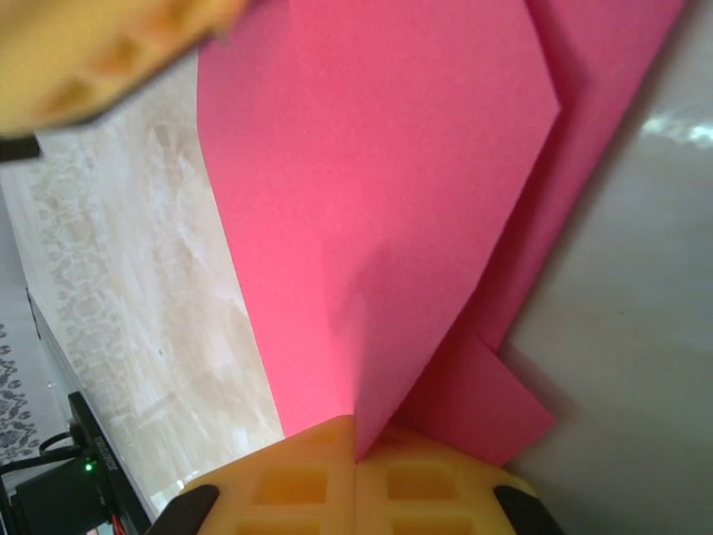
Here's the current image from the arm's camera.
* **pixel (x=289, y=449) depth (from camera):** 7 centimetres
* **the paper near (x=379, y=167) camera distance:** 7 centimetres
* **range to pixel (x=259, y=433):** 14 centimetres
